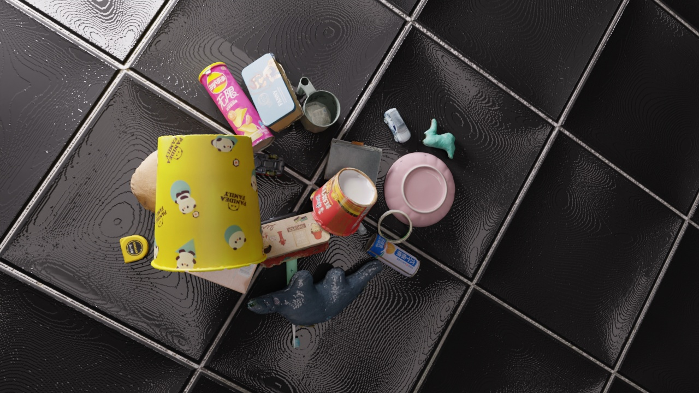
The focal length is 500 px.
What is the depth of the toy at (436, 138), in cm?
128.9
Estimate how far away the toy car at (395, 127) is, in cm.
126.3
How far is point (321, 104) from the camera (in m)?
1.139
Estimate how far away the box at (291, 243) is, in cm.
117.1
